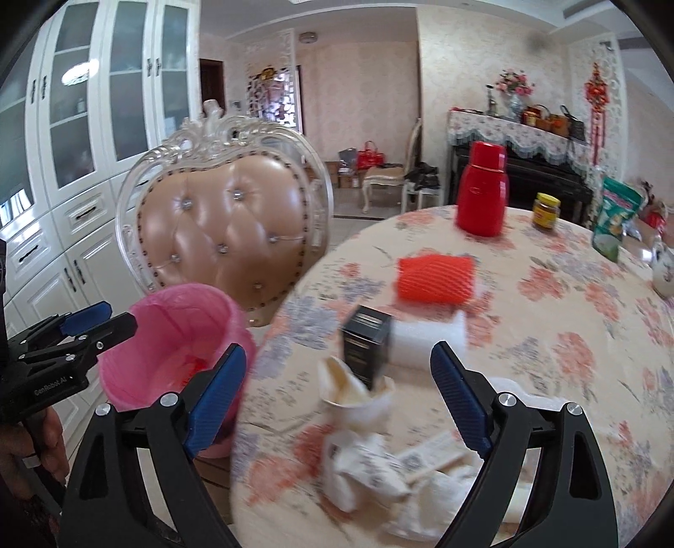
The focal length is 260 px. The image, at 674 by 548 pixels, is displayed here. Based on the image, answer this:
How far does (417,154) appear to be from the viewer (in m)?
2.612

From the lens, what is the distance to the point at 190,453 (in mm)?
53

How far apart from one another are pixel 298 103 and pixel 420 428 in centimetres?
405.4

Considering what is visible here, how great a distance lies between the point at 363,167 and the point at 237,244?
3466 mm

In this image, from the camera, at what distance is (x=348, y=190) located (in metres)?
3.814

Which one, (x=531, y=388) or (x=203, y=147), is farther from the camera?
(x=203, y=147)

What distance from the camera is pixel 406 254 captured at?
51.4cm

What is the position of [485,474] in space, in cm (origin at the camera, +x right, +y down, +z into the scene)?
(3.7, 4.9, 4.3)

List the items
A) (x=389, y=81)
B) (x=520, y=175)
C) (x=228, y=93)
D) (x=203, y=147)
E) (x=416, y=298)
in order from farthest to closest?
(x=389, y=81) > (x=228, y=93) > (x=520, y=175) > (x=203, y=147) > (x=416, y=298)

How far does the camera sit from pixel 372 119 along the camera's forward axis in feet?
10.986

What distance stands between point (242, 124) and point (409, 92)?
3598 mm

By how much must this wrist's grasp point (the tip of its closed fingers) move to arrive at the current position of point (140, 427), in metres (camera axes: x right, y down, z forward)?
(-0.062, 0.009, -0.077)

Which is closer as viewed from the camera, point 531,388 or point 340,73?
point 531,388

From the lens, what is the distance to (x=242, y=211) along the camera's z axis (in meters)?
0.531

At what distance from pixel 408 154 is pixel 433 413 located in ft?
8.952

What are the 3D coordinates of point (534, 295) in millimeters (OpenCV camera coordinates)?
(361, 31, 378)

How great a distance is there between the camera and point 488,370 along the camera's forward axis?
26.9 cm

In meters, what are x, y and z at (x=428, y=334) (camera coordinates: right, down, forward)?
(0.098, 0.060, 0.266)

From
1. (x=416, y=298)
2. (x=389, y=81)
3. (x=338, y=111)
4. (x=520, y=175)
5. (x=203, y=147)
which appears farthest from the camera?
(x=338, y=111)

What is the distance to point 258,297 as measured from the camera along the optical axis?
0.649 metres

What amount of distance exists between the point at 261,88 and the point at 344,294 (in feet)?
11.341

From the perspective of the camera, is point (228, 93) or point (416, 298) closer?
point (416, 298)

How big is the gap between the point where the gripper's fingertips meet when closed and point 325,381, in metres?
0.076

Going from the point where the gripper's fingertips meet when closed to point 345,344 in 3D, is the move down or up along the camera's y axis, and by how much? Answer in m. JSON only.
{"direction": "down", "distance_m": 0.026}

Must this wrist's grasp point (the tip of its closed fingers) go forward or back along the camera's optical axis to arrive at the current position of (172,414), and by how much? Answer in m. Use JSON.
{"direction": "back", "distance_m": 0.068}

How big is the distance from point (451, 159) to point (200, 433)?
2570 mm

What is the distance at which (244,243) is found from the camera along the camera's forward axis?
1.817ft
